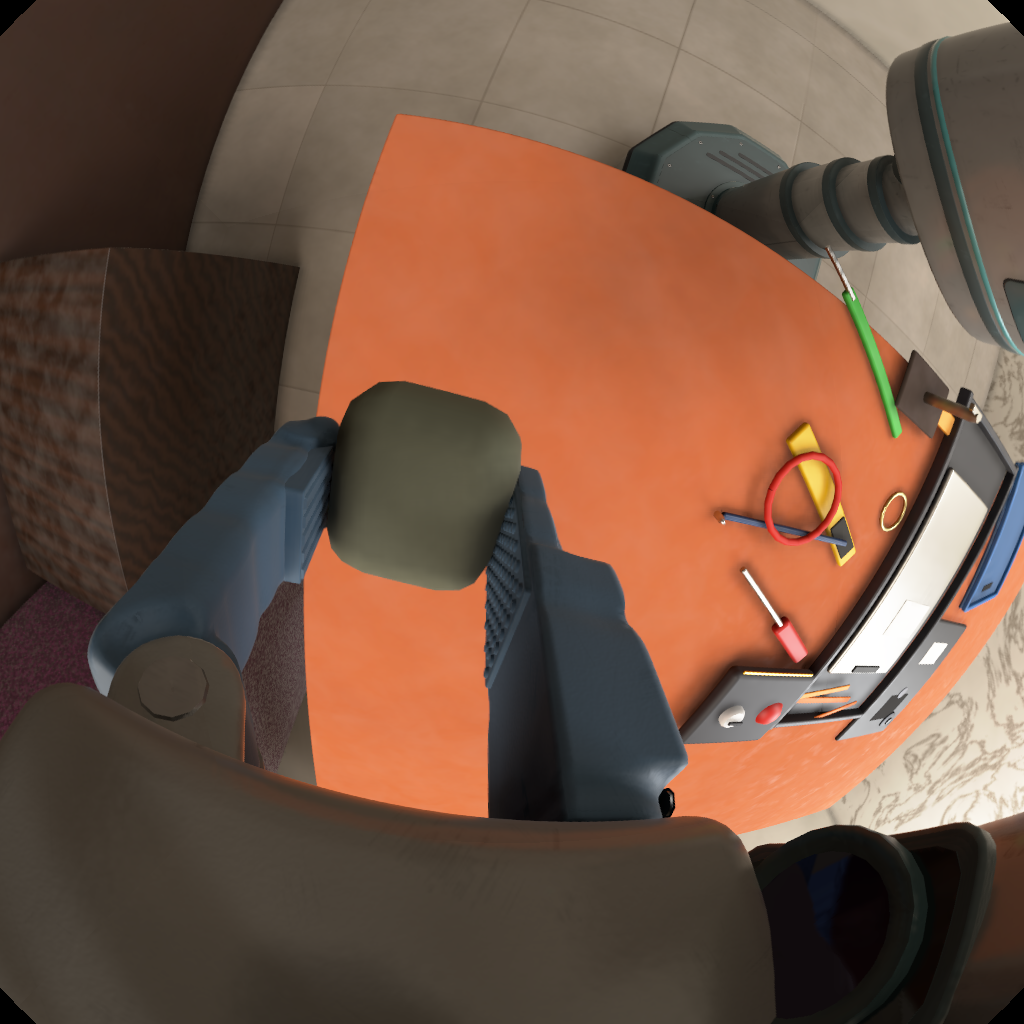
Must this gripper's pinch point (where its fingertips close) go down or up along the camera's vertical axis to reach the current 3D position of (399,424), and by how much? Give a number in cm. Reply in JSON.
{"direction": "up", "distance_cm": 1.8}

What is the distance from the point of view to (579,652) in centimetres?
6.2

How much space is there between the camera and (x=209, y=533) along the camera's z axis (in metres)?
0.06

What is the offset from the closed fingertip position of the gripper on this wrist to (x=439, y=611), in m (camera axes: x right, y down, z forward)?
(-0.056, 0.086, 0.198)

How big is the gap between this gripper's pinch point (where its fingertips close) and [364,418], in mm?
60

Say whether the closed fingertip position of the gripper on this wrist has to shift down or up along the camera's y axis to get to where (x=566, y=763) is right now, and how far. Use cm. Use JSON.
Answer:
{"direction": "down", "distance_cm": 3.2}

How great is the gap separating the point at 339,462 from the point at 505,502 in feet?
0.15

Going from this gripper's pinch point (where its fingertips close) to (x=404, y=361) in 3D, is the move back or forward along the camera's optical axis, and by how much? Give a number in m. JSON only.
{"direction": "forward", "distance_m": 0.108}

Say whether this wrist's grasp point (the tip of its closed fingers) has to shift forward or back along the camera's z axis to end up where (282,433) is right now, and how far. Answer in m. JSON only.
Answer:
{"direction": "back", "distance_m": 0.038}

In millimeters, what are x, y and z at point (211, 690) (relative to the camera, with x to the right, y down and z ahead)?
(-38, 23, 40)

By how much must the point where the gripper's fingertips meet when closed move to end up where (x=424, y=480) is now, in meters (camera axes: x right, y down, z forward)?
(-0.016, -0.005, -0.043)

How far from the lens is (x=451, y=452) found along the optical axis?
3.93 inches

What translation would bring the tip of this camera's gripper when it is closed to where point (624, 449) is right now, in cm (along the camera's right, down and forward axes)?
(8.4, -4.1, 14.2)

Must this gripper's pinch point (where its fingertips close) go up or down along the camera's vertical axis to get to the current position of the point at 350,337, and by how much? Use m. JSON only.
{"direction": "up", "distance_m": 0.110}

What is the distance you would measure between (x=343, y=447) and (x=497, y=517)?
0.147 ft

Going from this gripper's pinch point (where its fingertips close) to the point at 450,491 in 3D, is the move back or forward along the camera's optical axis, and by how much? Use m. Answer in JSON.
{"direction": "back", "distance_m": 0.042}

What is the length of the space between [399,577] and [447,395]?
2.06 inches

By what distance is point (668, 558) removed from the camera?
0.33 m

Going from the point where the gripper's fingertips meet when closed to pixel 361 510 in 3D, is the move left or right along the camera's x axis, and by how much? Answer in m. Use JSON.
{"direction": "left", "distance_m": 0.034}

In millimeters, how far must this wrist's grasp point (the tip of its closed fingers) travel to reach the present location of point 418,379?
151
